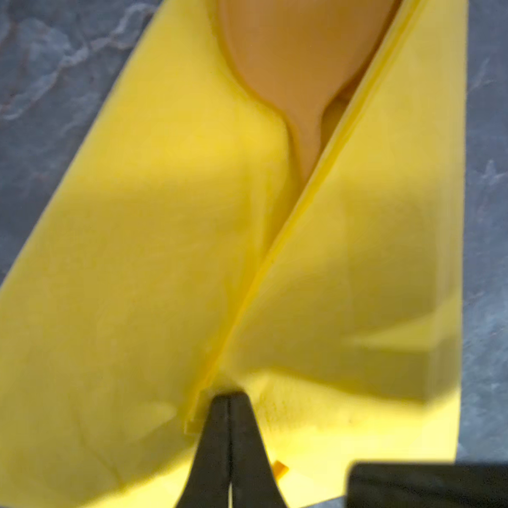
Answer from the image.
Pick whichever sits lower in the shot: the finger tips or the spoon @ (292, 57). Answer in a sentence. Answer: In the shot, the finger tips appear lower than the spoon @ (292, 57).
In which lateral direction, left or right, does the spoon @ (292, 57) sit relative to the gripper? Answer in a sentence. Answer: That's right.
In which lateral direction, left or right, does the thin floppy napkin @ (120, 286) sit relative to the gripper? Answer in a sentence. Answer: That's left.
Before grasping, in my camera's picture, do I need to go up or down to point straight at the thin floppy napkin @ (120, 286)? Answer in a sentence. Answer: Move the hand up.
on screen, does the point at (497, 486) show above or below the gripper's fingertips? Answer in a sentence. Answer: The point at (497, 486) appears below the gripper's fingertips in the picture.
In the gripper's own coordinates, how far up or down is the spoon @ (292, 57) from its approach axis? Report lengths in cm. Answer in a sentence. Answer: I'd say 9.6 centimeters up.
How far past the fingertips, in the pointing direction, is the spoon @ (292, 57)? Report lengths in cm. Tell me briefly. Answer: Around 2.3 centimeters to go.
